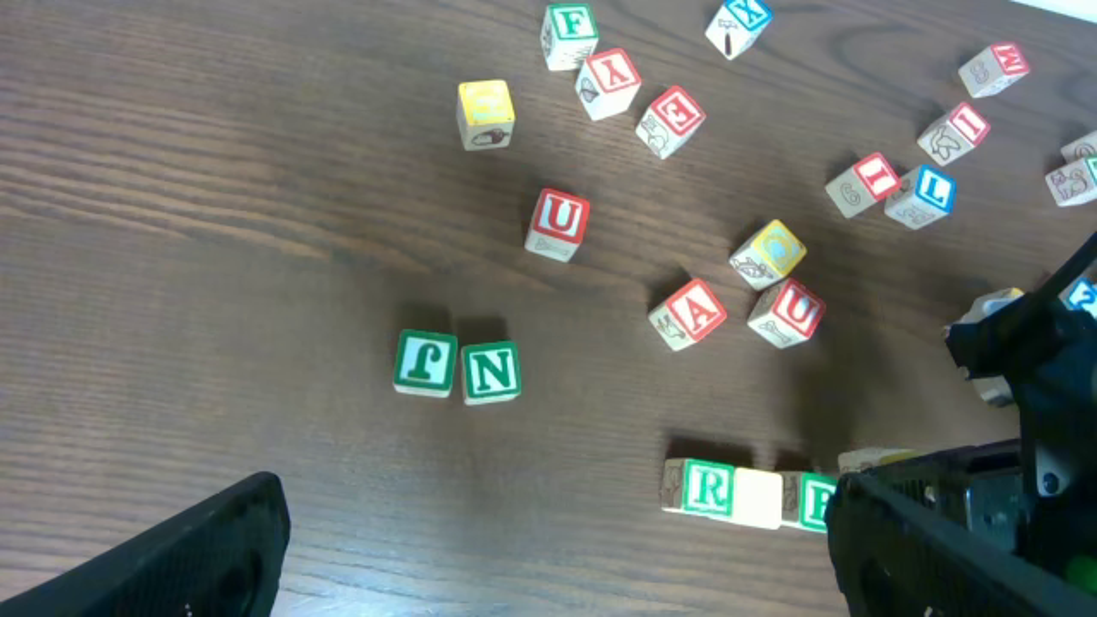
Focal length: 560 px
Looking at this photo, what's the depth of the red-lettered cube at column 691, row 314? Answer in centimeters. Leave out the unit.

33.2

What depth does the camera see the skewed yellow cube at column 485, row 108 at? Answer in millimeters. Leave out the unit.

341

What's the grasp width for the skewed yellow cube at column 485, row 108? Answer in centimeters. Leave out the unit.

3.4

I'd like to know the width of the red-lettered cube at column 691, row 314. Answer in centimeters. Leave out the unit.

3.8

